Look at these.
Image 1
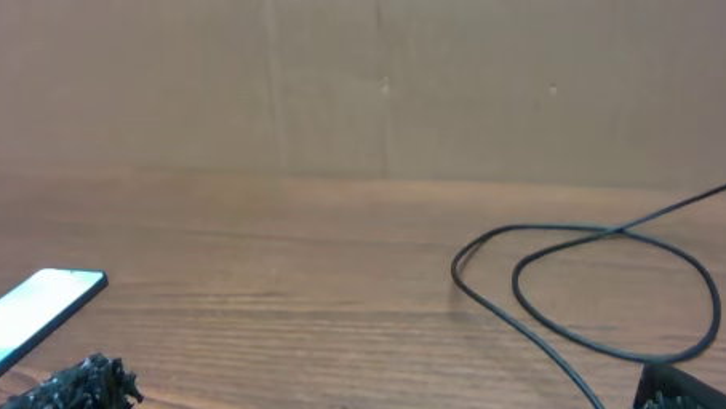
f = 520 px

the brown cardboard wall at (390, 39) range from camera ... 23.3 in
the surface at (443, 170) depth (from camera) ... 25.1 in
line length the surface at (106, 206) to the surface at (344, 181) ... 11.6 in
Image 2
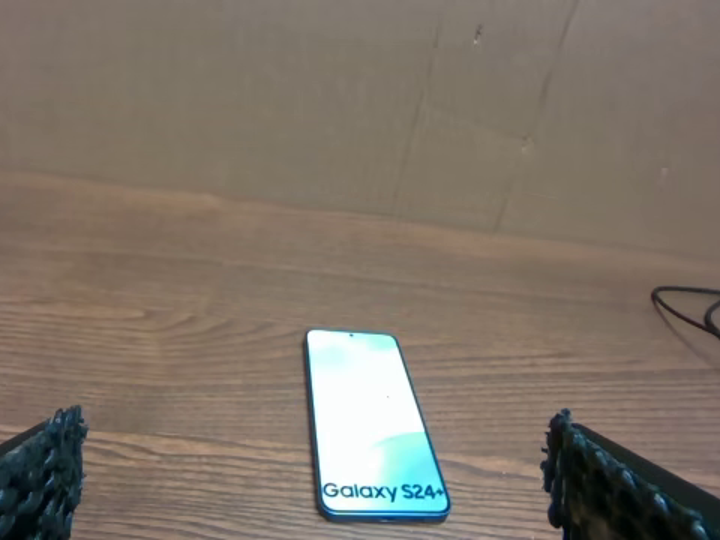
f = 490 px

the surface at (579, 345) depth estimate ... 18.3 in
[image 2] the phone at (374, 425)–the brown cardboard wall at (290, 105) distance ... 15.5 in
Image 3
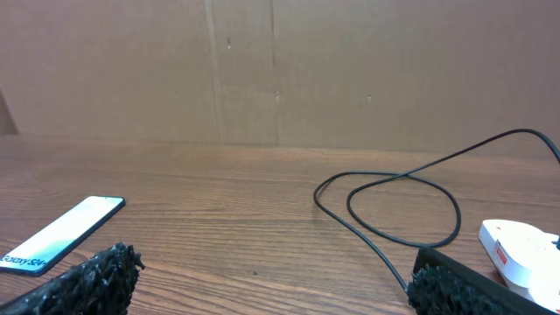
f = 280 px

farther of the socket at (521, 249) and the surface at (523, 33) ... the surface at (523, 33)
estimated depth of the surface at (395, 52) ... 20.8 in
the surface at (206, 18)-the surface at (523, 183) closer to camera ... the surface at (523, 183)
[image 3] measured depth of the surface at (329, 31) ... 21.4 in
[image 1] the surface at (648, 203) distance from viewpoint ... 21.3 in
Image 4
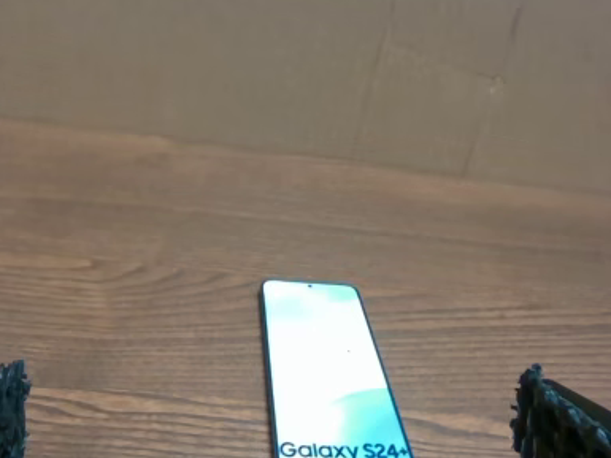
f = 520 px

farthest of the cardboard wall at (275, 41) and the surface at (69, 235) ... the cardboard wall at (275, 41)
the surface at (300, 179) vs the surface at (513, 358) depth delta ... 7.4 in
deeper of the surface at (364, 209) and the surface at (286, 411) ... the surface at (364, 209)
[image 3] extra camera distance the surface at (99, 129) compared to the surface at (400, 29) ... 10.6 in
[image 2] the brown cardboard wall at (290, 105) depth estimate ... 22.2 in
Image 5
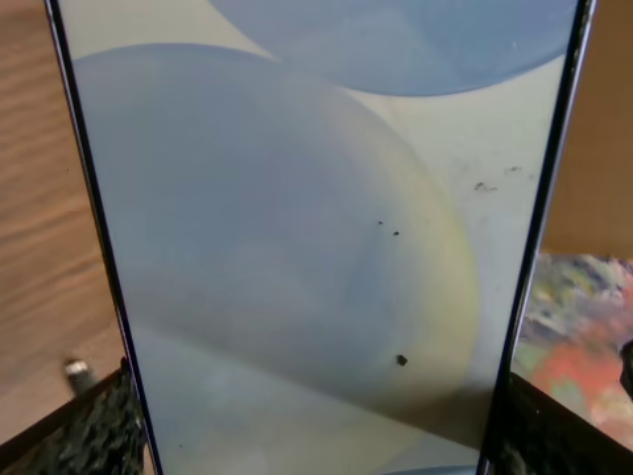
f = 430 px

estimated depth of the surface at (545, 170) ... 2.7 in
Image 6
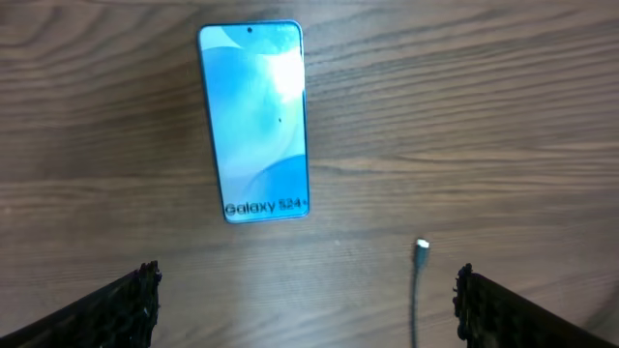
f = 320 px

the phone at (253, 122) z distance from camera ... 9.6 in
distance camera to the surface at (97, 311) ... 2.7 in
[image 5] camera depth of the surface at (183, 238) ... 2.9 in
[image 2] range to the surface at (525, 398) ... 15.1 in
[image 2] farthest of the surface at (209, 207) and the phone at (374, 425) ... the surface at (209, 207)
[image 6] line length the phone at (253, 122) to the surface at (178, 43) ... 3.0 in
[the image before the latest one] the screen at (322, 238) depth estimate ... 2.9 in
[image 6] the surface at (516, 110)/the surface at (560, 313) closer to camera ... the surface at (516, 110)
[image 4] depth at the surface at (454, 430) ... 12.4 in
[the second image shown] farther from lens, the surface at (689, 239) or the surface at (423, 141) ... the surface at (689, 239)
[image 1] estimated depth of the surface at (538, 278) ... 17.2 in
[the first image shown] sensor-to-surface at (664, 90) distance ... 20.8 in
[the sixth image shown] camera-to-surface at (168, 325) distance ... 12.1 in
